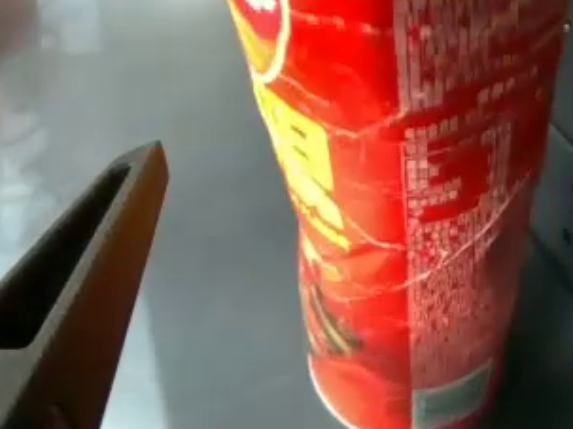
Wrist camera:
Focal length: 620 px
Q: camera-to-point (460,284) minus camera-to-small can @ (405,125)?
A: 0.035 m
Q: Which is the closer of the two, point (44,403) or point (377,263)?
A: point (44,403)
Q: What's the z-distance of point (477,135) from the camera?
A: 0.099 m
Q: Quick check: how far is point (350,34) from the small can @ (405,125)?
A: 0.019 m
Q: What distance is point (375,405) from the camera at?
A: 0.181 m
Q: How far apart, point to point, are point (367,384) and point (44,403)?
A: 0.106 m
